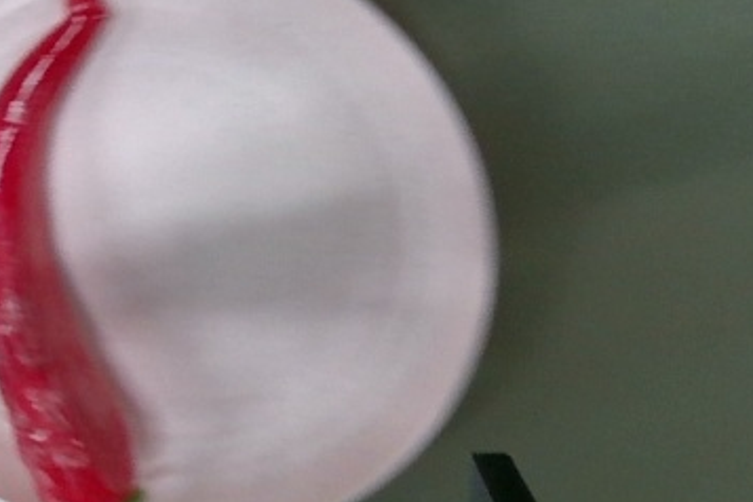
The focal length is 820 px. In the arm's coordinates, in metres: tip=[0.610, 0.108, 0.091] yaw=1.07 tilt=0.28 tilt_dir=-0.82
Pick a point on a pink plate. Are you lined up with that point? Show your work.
Pink plate: at (294, 258)
Going straight down, the gripper lands at: (272, 262)
Offset right in the image ≈ 0.006 m
Offset up in the image ≈ 0.001 m
Image right, in the arm's axes = (cos(yaw), sin(yaw)) = (cos(1.07), sin(1.07)) = (0.480, 0.877)
Image up, in the arm's axes = (-sin(yaw), cos(yaw)) = (-0.877, 0.480)
Move = offset right × image right + offset up × image up = 0.006 × (0.480, 0.877) + 0.001 × (-0.877, 0.480) = (0.002, 0.006) m
Target = tip + move = (0.610, 0.108) + (0.002, 0.006) = (0.612, 0.114) m
Distance to move = √(0.002² + 0.006²) = 0.006 m
Lined up (within 0.02 m)? 0.006 < 0.02, so yes
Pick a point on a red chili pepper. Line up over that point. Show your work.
Red chili pepper: at (32, 277)
Going straight down, the gripper lands at: (272, 262)
Offset right in the image ≈ -0.069 m
Offset up in the image ≈ 0.002 m
Image right, in the arm's axes = (cos(yaw), sin(yaw)) = (cos(1.07), sin(1.07)) = (0.480, 0.877)
Image up, in the arm's axes = (-sin(yaw), cos(yaw)) = (-0.877, 0.480)
Move = offset right × image right + offset up × image up = -0.069 × (0.480, 0.877) + 0.002 × (-0.877, 0.480) = (-0.035, -0.060) m
Target = tip + move = (0.610, 0.108) + (-0.035, -0.060) = (0.575, 0.048) m
Distance to move = √((-0.035)² + (-0.060)²) = 0.069 m
Lined up before the move (within 0.02 m)? 0.069 ≥ 0.02, so no
